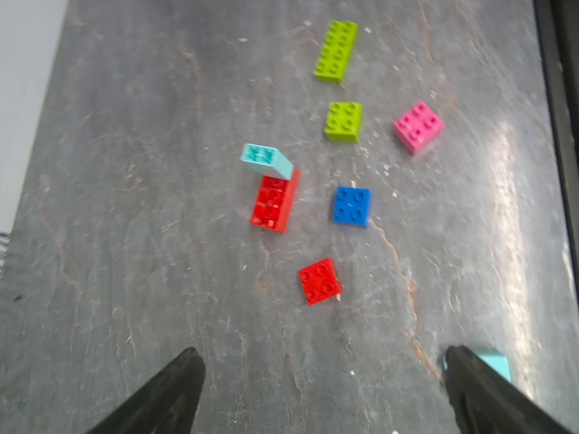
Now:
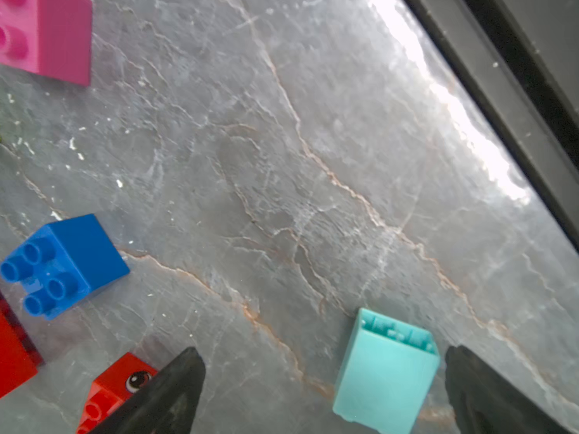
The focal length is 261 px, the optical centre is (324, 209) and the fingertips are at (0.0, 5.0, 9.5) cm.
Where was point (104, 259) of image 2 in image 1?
[356, 214]
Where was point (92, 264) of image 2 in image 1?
[348, 212]
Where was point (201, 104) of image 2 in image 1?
[456, 196]
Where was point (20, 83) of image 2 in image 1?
[385, 134]
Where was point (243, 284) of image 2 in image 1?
[417, 273]
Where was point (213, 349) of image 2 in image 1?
[377, 289]
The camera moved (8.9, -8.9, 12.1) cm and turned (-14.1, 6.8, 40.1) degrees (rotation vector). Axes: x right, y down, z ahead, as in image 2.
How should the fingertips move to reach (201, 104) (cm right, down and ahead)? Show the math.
In image 1: (456, 196)
Lens distortion: small
Without the rotation = (456, 196) rotated by (14.1, -6.8, -40.1) degrees = (368, 60)
Shift in x = 368 - 201 = 167 px
Pixels from centre = 368 - 324 = 44 px
Depth = (focal length · move right - pixels from centre · move ahead) / shift = (261 · 8.9 - 44 · 12.1) / 167 = (2322.9 - 532.4) / 167 = 1790.5 / 167 = 10.7 cm
Right of the camera ≈ -5.0 cm
Down from the camera ≈ -4.1 cm
From the fingertips = (right, down, depth) - fingertips = (-5.0, -4.1, 10.7) - (0.0, 5.0, 9.5) = (-5.0, -9.1, 1.2) cm
Between the fingers? no
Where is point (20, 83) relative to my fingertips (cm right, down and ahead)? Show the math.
In image 1: (385, 134)
Lens distortion: small
Without the rotation = (385, 134) rotated by (14.1, -6.8, -40.1) degrees = (268, 49)
Shift in x = 268 - 20 = 248 px
Pixels from centre = 268 - 324 = -56 px
Depth = (focal length · move right - pixels from centre · move ahead) / shift = (261 · 8.9 - (-56) · 12.1) / 248 = (2322.9 - (-677.6)) / 248 = 3000.5 / 248 = 12.1 cm
Right of the camera ≈ -14.1 cm
Down from the camera ≈ -5.5 cm
From the fingertips = (right, down, depth) - fingertips = (-14.1, -5.5, 12.1) - (0.0, 5.0, 9.5) = (-14.1, -10.5, 2.6) cm
Between the fingers? no
